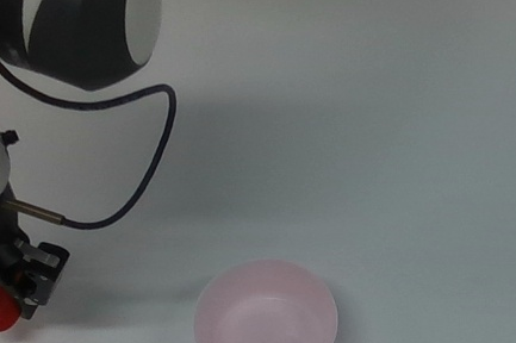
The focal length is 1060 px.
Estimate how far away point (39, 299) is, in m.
0.827
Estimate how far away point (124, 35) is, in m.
0.641
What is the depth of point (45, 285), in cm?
80.0
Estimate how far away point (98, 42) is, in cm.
63.5
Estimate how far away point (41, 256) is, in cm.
78.6
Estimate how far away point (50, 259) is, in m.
0.789
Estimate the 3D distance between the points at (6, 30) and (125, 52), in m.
0.070
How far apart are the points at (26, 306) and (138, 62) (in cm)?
27.8
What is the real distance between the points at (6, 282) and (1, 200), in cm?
9.2
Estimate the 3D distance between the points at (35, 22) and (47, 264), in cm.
21.1
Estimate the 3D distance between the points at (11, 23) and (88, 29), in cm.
4.9
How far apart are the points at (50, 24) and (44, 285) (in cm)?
23.5
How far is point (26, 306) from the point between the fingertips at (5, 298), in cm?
3.2
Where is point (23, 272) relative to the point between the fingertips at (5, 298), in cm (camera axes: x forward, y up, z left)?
-4.0, 2.0, -2.8
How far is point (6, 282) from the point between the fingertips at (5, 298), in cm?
7.8
